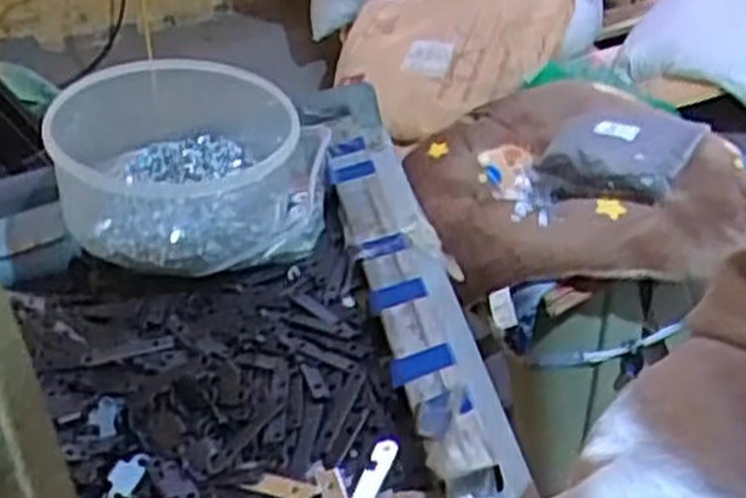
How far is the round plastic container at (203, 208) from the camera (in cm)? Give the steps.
Endpoints: (42, 141), (329, 141)
Real size ≈ 18.9 cm
Size in pixels = 329 - 42 = 287 px
Focal length ≈ 960 px
Distance = focal length * real size / size in pixels = 960 * 18.9 / 287 = 63.2 cm
